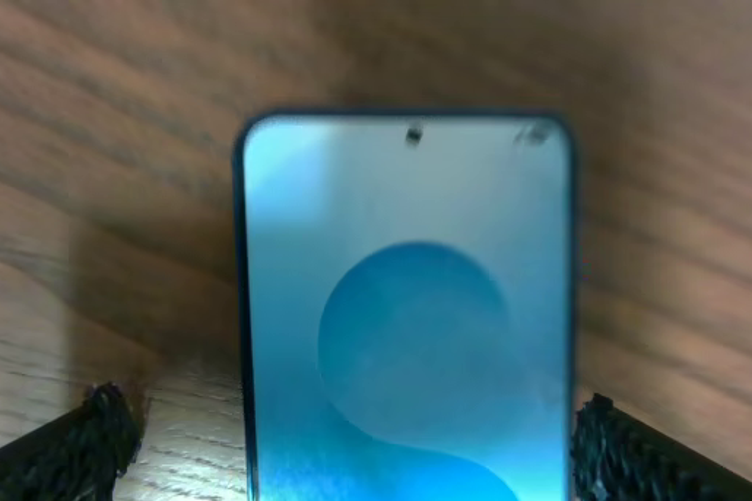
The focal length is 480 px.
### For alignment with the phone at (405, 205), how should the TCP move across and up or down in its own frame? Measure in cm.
1.2 right and 3.9 up

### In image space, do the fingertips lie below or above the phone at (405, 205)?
below

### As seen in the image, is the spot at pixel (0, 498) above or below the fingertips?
below

